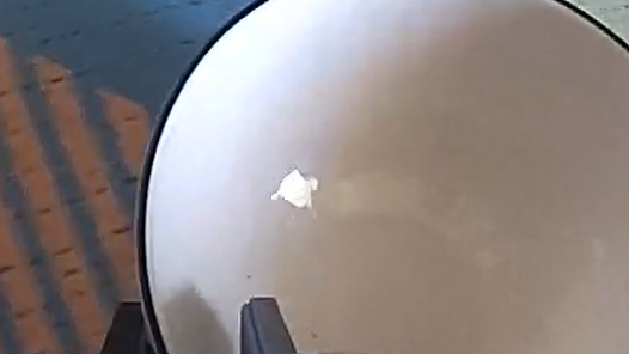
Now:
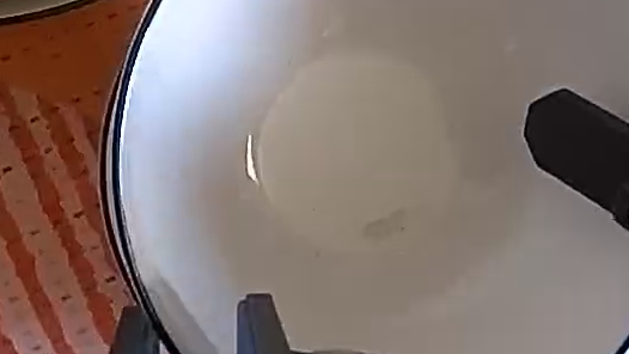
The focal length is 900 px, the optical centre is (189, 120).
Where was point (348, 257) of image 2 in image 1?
out of view
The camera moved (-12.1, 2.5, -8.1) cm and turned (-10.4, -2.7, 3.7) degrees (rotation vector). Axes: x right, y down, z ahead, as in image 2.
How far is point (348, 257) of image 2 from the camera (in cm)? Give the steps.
Match in image 1: out of view, so can't triangulate
Estimated depth ≈ 19.9 cm
